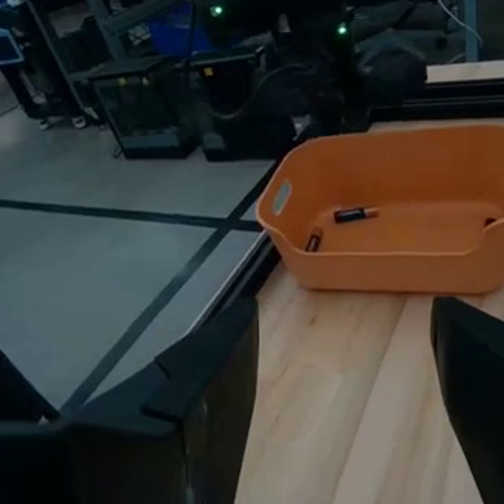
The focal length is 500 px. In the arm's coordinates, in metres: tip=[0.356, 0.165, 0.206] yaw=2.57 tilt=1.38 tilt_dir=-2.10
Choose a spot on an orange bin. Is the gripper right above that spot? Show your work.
Orange bin: at (440, 180)
Spot straight below the gripper: below the image
Gap right in the image ~ 0.084 m
Gap up in the image ~ 0.305 m
Image right, in the arm's axes = (cos(yaw), sin(yaw)) = (cos(2.57), sin(2.57)) = (-0.841, 0.541)
Image up, in the arm's axes = (-sin(yaw), cos(yaw)) = (-0.541, -0.841)
Move = gap right * image right + gap up * image up = 0.084 * (-0.841, 0.541) + 0.305 * (-0.541, -0.841) = (-0.236, -0.211) m
Goal = tip + move = (0.356, 0.165) + (-0.236, -0.211) = (0.120, -0.046) m
Distance to move = sqrt((-0.236)**2 + (-0.211)**2) = 0.317 m
Lined up (within 0.02 m)? 0.317 >= 0.02, so no
